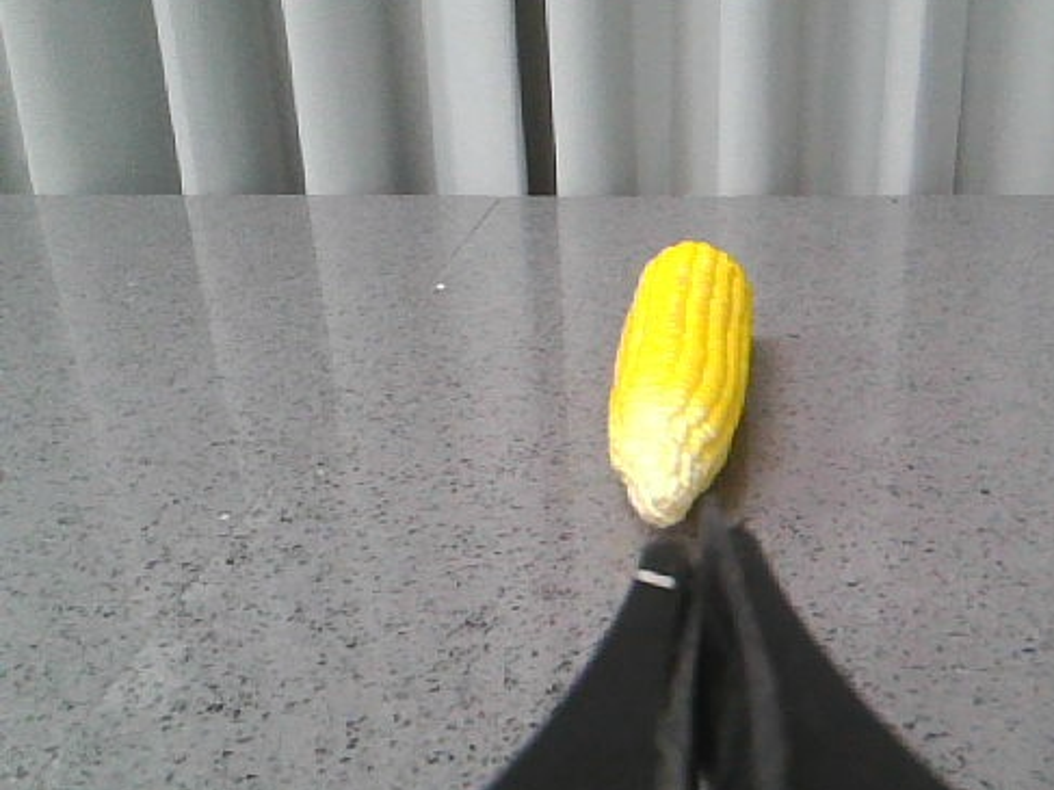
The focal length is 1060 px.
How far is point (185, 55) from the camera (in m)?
0.718
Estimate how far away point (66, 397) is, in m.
0.427
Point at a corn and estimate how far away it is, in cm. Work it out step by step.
Location: (682, 375)
Edge pixels: (613, 373), (747, 394)
Size in the image = √((747 - 613)² + (394 - 373)²) = 136 px
True size ≈ 4.6 cm
Distance = focal length · true size / size in the image = 1060 · 4.6 / 136 = 35.9 cm
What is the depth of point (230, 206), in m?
0.729
